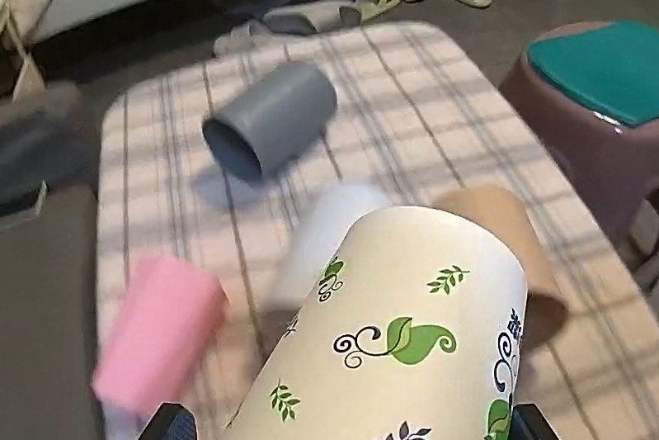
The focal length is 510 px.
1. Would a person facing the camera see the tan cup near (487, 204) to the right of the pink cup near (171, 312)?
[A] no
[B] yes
A
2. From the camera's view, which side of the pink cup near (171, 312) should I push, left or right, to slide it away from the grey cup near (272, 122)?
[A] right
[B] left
A
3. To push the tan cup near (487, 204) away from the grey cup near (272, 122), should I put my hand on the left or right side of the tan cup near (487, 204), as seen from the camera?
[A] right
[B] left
B
